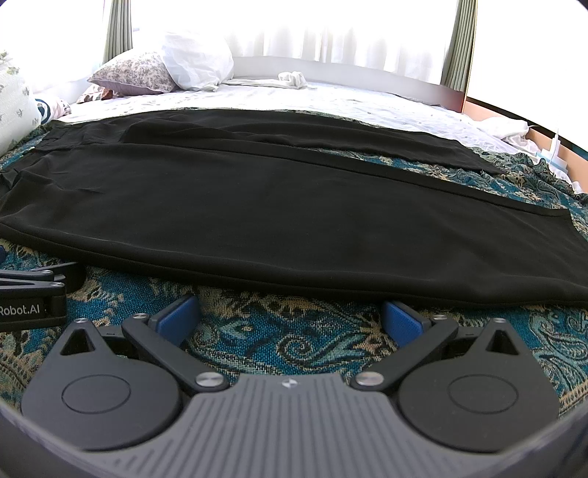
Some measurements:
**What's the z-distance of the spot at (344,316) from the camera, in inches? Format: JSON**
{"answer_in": 5.6}

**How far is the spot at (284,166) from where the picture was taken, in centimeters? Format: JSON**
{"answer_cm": 29.9}

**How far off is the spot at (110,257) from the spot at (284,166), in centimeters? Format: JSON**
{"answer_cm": 20.7}

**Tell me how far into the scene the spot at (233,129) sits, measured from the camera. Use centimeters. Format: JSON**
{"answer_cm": 38.4}

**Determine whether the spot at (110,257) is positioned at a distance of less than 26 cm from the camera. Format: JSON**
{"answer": true}

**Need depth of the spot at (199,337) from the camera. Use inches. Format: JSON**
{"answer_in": 4.9}

